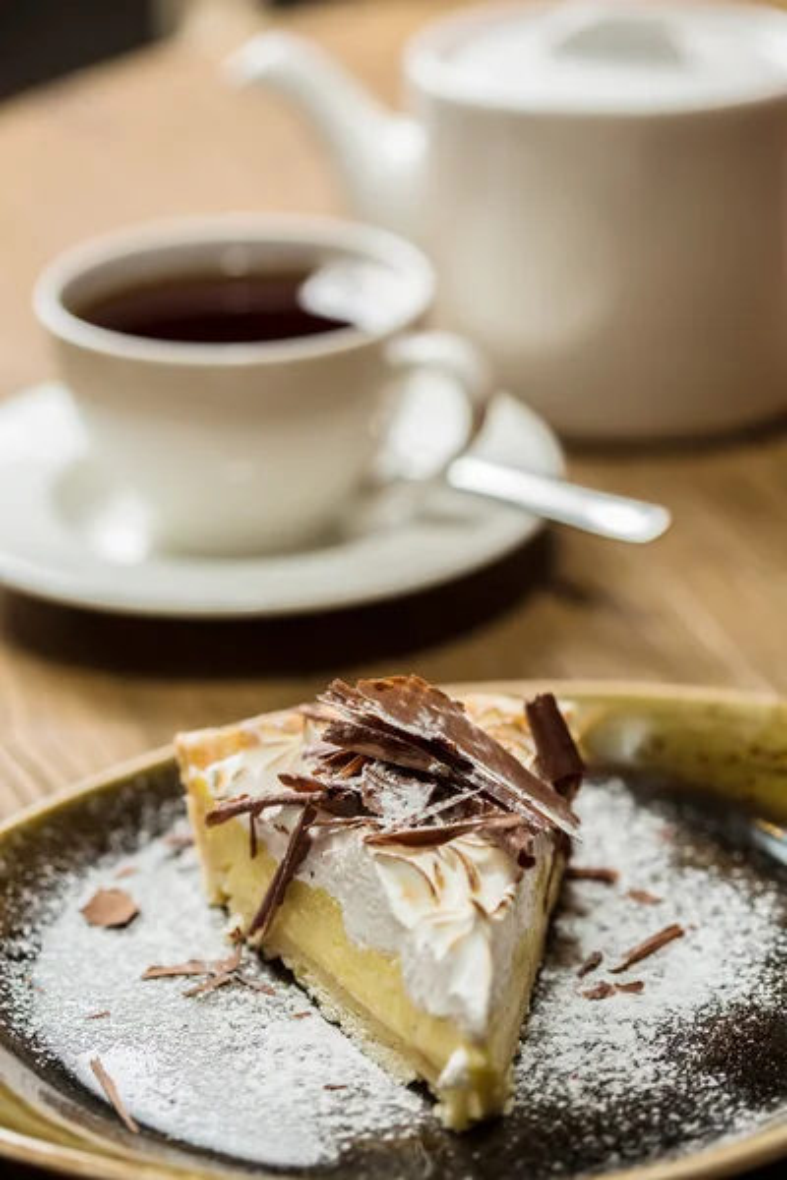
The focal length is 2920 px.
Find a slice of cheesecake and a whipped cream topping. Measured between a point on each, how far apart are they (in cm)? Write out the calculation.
Slice of cheesecake: at (398, 866), depth ≈ 53.9 cm
Whipped cream topping: at (408, 884), depth ≈ 53.7 cm
Gap in the image plane ≈ 0.4 cm
Depth gap = 53.9 - 53.7 = 0.2 cm
Straight-line distance = √(gap in the image plane² + depth gap²) = √(0.4² + 0.2²) = 0.4 cm
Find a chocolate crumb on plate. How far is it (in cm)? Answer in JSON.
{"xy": [648, 946], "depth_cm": 56.3}
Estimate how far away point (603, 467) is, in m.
0.803
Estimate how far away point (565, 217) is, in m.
0.779
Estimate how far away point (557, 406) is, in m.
0.811
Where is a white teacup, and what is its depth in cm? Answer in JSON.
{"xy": [254, 396], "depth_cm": 69.1}
